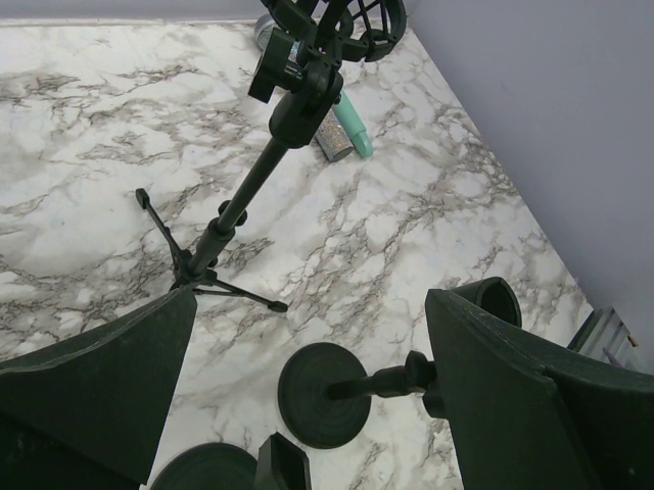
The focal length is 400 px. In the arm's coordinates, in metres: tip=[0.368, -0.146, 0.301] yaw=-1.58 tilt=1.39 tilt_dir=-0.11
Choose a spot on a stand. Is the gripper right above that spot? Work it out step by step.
Stand: at (268, 160)
Going straight down, the gripper lands at: (178, 396)
Error right in the picture: about -0.012 m, ignoring height (the point only appears right of the landing spot because of the viewpoint)
Error up in the picture: about 0.087 m
Picture right, in the arm's axes = (cos(yaw), sin(yaw)) = (cos(-1.58), sin(-1.58)) = (-0.009, -1.000)
Picture up, in the arm's axes = (-sin(yaw), cos(yaw)) = (1.000, -0.009)
Move = error right * picture right + error up * picture up = -0.012 * (-0.009, -1.000) + 0.087 * (1.000, -0.009) = (0.087, 0.011) m
Goal = tip + move = (0.368, -0.146) + (0.087, 0.011) = (0.455, -0.135) m
Distance to move = sqrt(0.087^2 + 0.011^2) = 0.088 m
Lined up (within 0.02 m)? 0.088 >= 0.02, so no
